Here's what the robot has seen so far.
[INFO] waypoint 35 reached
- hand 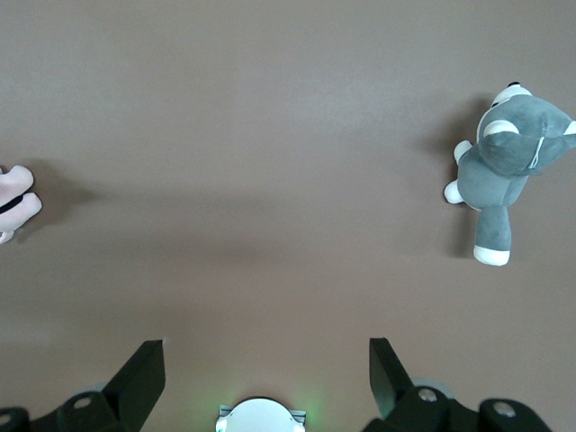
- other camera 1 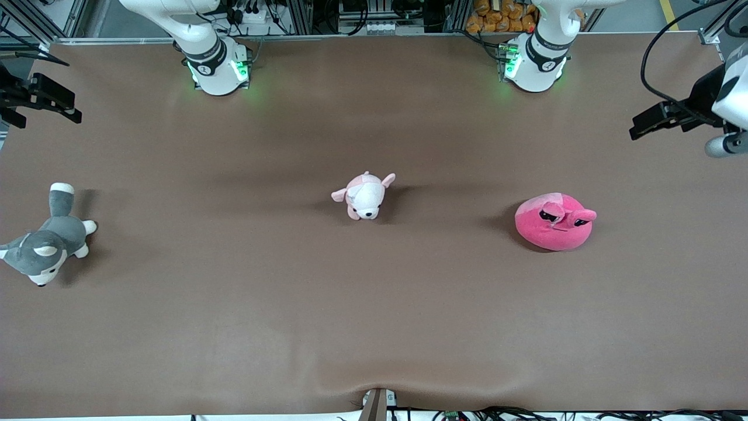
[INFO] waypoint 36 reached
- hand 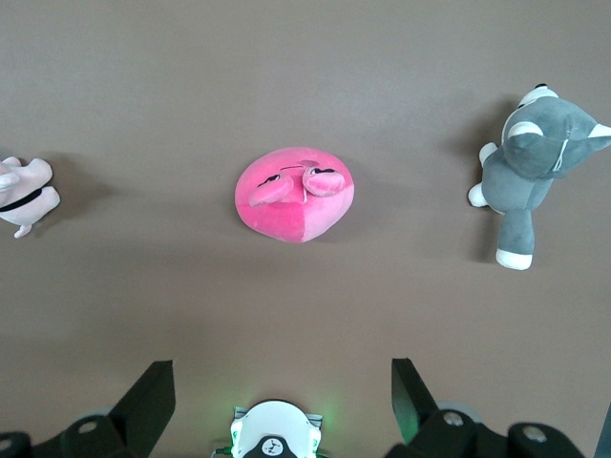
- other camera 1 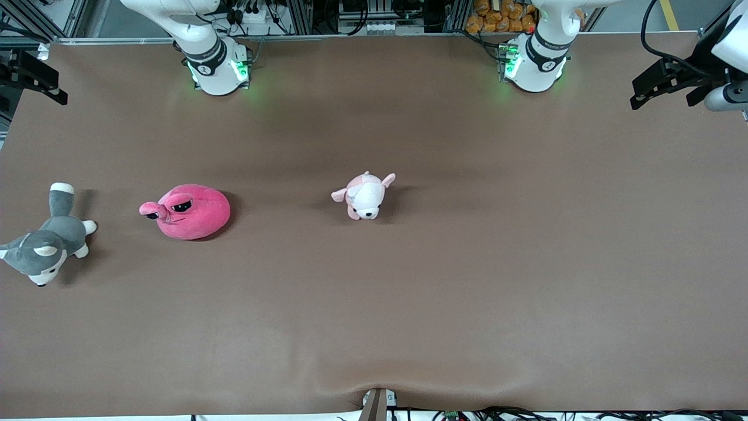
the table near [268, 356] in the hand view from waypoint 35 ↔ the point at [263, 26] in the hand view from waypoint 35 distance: 62.0 centimeters
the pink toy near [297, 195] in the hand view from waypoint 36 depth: 51.9 centimeters
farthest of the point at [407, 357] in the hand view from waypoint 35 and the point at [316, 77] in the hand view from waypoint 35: the point at [407, 357] in the hand view from waypoint 35
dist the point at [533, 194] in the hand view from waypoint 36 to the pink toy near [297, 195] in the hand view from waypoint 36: 36.7 centimeters
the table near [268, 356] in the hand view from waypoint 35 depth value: 71.2 centimeters
